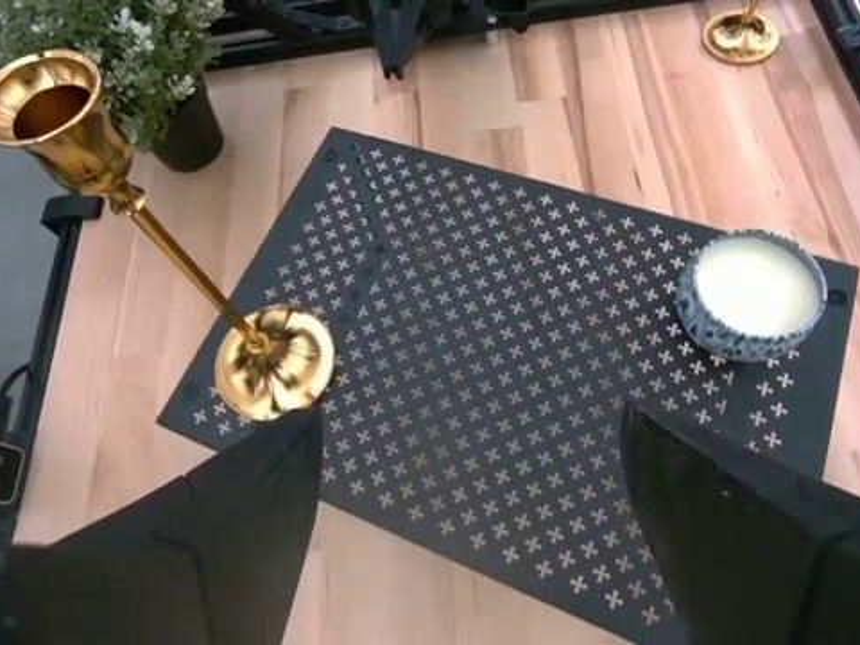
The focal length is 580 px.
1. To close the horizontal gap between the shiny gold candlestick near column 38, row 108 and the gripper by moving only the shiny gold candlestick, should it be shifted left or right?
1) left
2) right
2)
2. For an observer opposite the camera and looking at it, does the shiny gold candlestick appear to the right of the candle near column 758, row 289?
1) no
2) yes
2)
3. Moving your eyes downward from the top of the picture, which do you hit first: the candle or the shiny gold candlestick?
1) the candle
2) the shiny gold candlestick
2)
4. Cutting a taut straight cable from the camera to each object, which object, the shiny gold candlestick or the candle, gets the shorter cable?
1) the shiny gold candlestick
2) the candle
1)
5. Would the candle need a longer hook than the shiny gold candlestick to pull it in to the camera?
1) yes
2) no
1)
